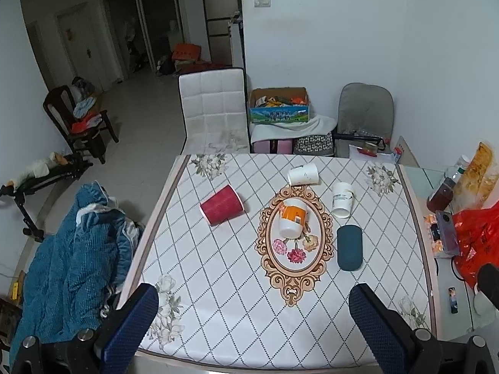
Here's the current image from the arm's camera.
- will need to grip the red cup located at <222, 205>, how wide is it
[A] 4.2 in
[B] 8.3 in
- A
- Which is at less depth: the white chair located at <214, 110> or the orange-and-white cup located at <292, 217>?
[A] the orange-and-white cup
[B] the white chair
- A
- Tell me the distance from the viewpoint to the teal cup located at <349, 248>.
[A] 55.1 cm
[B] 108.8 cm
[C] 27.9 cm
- A
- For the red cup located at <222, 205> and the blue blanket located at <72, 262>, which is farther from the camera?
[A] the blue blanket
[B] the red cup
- A
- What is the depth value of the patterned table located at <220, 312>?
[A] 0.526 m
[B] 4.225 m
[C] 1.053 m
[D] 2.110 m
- A
